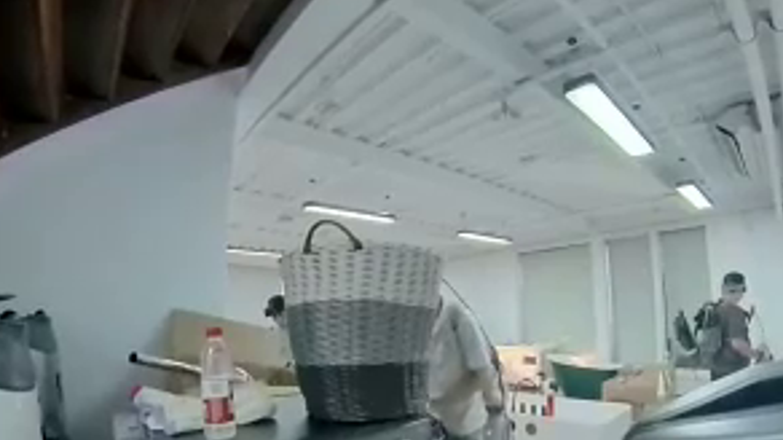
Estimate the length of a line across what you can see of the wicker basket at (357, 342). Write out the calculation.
True span ~ 34.8 cm
Edge pixels: (288, 334), (430, 334)
Apparent span = 430 - 288 = 142 px
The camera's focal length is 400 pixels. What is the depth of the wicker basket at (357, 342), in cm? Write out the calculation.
Depth = focal length * true span / apparent span = 400 * 34.8 / 142 = 98.0 cm
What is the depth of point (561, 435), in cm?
282.4
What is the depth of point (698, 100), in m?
2.403
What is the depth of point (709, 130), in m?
2.773
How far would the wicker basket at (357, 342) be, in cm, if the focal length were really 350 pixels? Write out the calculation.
Depth = focal length * true span / apparent span = 350 * 34.8 / 142 = 85.8 cm
